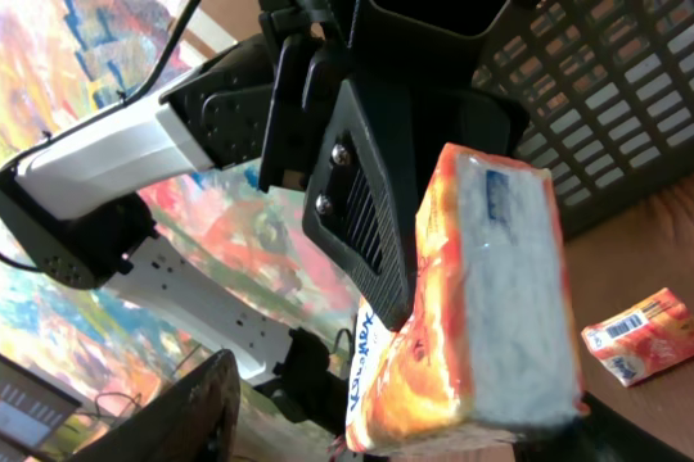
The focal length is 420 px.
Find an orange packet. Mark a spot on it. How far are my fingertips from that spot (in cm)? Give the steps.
Where the fingertips would meet: pixel (361, 382), depth ≈ 9.5 cm
Orange packet: pixel (650, 338), depth ≈ 30.9 cm
Forward = object depth - fingertip depth = 30.9 - 9.5 = 21.4 cm
Right of the fingertips ≈ 21.6 cm
Down from the fingertips ≈ 4.7 cm
Straight-line distance = √(forward² + right² + down²) = √(21.4² + 21.6² + 4.7²) = 30.8 cm
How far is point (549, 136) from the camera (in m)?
0.406
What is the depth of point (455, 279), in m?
0.070
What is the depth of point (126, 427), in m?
0.063
